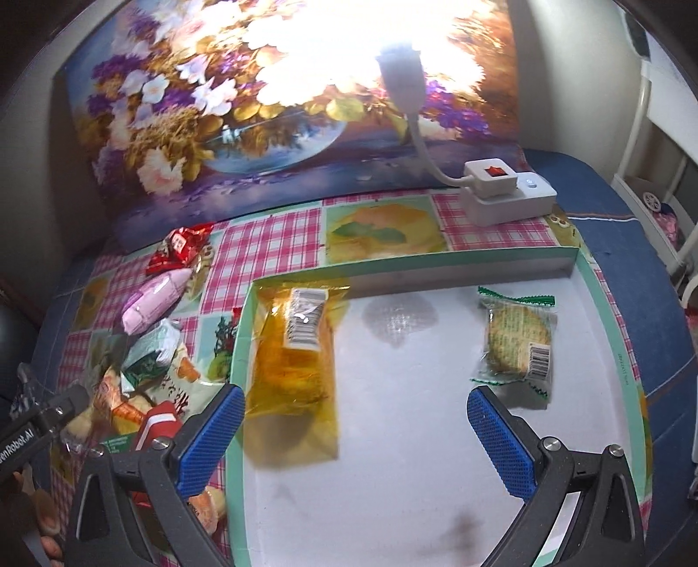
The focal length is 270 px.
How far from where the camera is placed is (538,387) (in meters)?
0.144

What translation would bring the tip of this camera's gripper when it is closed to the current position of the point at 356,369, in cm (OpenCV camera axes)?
(0.1, 0.7, 5.6)

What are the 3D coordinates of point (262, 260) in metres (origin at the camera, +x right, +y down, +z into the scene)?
(-0.092, -0.047, 0.256)

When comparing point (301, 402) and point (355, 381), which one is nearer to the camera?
point (301, 402)

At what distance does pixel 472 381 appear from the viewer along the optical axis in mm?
166

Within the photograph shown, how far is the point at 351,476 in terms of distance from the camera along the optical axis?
0.148 meters

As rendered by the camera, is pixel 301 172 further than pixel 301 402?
Yes

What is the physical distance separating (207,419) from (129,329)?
0.179 meters

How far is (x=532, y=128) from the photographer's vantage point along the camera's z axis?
0.935ft

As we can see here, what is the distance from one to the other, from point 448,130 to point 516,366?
239 mm

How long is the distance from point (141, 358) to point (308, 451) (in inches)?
6.34

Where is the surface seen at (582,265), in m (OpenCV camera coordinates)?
(0.206, -0.037, 0.174)

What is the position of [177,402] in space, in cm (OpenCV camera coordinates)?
(-14.1, 7.6, 17.1)

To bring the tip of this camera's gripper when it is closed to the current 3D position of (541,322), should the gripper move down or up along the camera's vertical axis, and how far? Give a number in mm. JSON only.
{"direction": "up", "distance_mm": 25}

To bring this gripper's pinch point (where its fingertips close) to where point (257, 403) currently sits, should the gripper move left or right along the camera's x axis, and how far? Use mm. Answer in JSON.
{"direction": "left", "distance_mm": 59}

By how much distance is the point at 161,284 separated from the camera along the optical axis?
0.694 ft

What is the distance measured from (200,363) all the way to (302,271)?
4.97 inches

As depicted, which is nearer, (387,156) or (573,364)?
(573,364)

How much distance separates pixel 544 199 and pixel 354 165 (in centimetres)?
21.2

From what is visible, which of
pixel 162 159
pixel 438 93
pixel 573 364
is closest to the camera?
pixel 573 364

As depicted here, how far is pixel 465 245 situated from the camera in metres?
0.228

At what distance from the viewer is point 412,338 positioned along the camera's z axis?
0.624ft

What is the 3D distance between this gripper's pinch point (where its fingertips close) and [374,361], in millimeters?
59

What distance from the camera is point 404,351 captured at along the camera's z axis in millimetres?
186

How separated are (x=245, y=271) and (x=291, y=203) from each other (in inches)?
3.97

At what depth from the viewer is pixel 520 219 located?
236mm

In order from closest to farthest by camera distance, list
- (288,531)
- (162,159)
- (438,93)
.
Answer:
1. (288,531)
2. (438,93)
3. (162,159)
